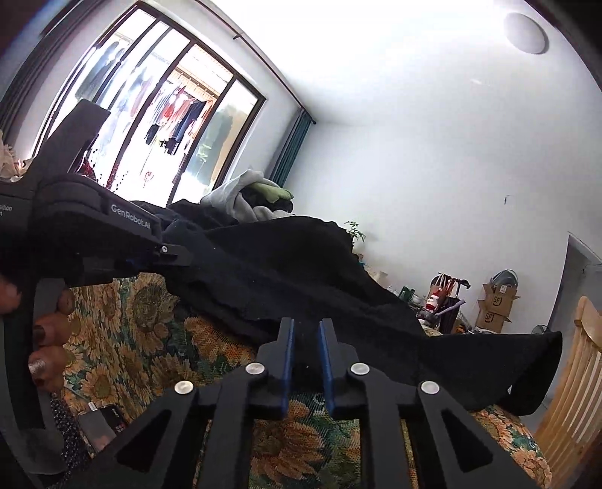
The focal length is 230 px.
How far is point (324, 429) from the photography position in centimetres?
9.9

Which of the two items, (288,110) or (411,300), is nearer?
(411,300)

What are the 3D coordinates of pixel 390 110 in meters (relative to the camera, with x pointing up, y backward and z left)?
(1.907, -2.287, -1.094)

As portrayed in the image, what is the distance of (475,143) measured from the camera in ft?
6.510

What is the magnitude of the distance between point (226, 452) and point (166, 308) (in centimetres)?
14.2

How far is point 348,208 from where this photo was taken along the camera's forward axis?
9.539ft

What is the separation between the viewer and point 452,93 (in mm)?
1508

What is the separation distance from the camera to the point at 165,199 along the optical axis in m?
2.297

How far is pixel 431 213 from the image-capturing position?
96.31 inches

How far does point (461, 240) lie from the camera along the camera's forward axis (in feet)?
7.462

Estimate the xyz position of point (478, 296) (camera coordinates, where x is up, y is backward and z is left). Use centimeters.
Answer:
(-39.1, -213.0, -205.8)

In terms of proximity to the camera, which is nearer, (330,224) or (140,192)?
(330,224)

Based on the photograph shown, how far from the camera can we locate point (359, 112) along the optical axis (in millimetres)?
2596

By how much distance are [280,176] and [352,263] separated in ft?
9.739

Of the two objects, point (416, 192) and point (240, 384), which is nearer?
point (240, 384)

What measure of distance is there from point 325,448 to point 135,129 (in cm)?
257.6

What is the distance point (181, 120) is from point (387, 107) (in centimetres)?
246.8
